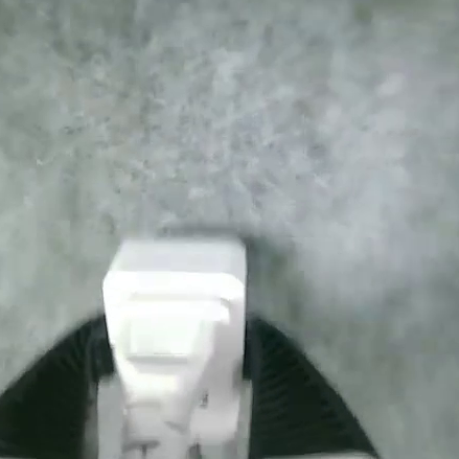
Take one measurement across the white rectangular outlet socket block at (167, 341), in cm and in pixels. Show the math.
Real size ≈ 3.1 cm
Edges: (110, 341), (244, 341)
Size in pixels = 244 − 110 = 134 px
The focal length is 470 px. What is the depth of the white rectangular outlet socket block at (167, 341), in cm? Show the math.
Distance = focal length × real size / size in pixels = 470 × 3.1 / 134 = 10.9 cm
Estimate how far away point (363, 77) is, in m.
0.091
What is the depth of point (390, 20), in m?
0.085
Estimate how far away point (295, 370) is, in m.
0.100
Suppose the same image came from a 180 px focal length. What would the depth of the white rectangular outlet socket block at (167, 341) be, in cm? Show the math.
Distance = focal length × real size / size in pixels = 180 × 3.1 / 134 = 4.2 cm
